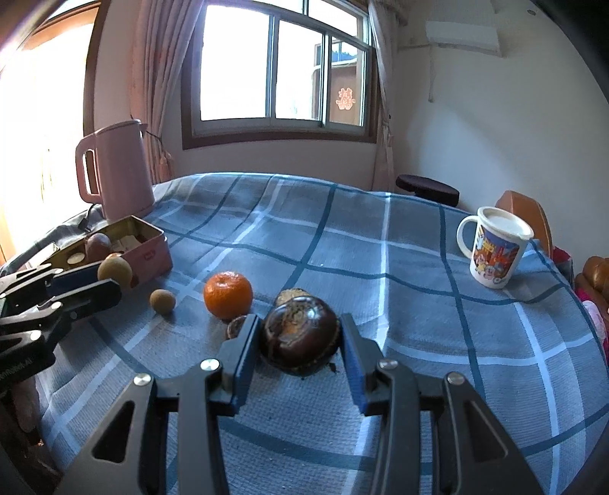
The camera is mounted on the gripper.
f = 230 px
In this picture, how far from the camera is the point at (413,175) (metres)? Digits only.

2.022

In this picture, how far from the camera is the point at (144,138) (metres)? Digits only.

0.808

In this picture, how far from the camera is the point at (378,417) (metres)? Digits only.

0.121

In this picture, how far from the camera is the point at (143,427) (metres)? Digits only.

0.042

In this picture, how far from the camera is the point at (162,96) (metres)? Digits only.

0.742

